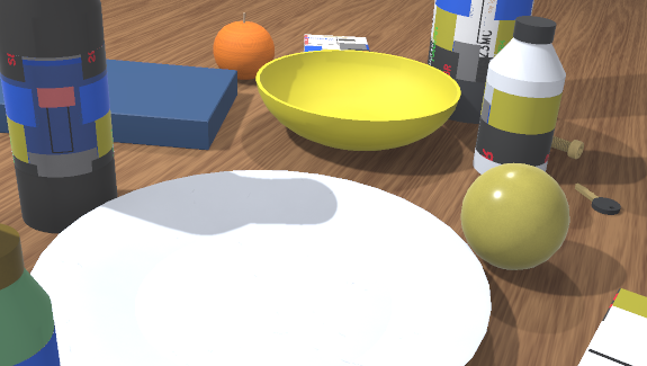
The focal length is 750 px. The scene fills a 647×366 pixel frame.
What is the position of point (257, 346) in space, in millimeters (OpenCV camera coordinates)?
(-34, 84, 389)

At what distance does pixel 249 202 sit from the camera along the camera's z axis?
508 millimetres

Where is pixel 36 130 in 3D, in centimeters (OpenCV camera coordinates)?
(-16.8, -3.1, 45.1)

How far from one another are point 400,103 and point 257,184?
21.8 centimetres

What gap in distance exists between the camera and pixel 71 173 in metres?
0.47

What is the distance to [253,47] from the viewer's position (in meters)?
0.72

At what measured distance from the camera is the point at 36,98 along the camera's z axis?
1.449ft

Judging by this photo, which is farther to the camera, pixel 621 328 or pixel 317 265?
pixel 317 265

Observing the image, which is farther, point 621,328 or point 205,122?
point 205,122

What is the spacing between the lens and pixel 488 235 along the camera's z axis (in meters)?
0.44

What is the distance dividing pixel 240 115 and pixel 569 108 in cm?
32.5

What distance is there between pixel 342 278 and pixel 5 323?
210 mm

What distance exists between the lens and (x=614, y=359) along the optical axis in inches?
10.13

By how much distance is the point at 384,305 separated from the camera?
1.393 ft

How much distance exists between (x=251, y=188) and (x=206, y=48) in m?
0.36

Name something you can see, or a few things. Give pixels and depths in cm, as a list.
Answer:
- box (134, 98): 62.5 cm
- plate (261, 304): 42.0 cm
- bottle (521, 98): 54.9 cm
- bowl (357, 97): 70.0 cm

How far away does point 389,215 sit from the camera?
492mm

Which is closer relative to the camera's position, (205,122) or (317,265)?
(317,265)
